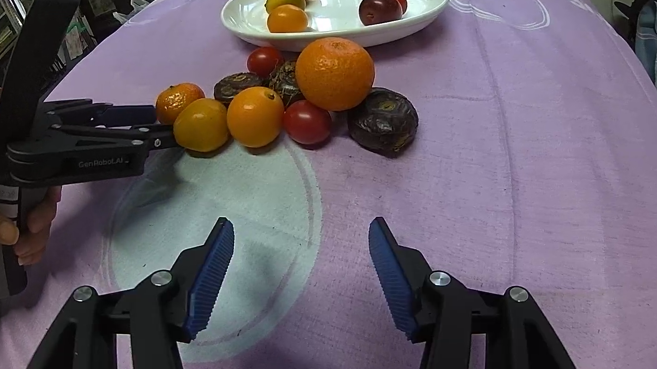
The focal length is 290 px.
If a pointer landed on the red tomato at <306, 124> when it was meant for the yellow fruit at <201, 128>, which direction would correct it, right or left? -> left
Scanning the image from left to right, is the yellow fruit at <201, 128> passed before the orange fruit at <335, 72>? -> yes
